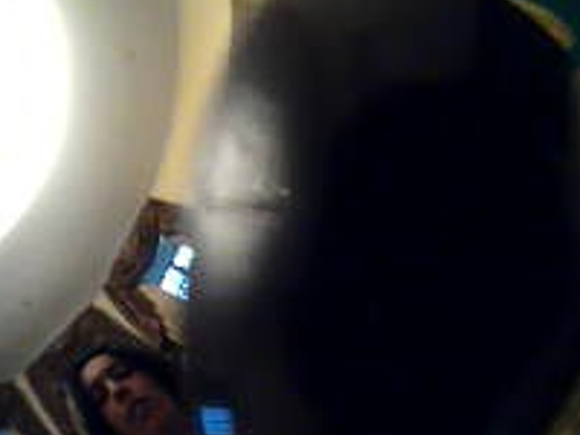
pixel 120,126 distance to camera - 230 cm.
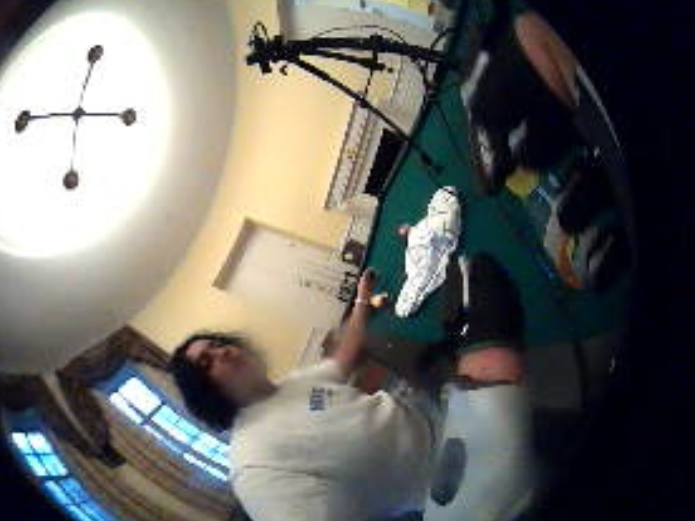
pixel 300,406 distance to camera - 44 cm.
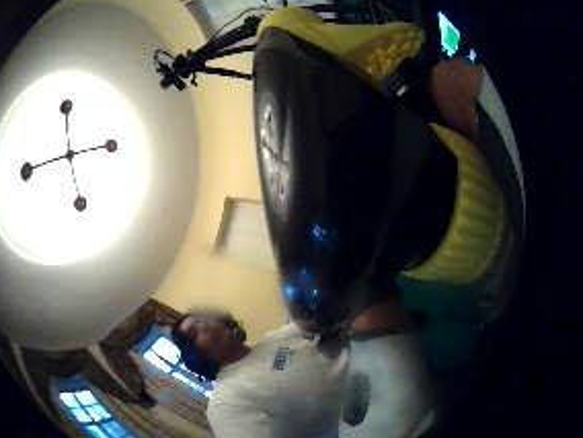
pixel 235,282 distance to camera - 287 cm.
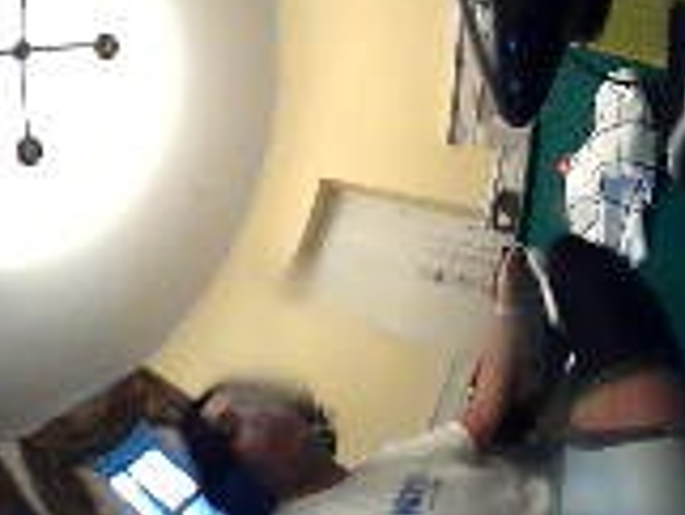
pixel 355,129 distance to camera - 362 cm.
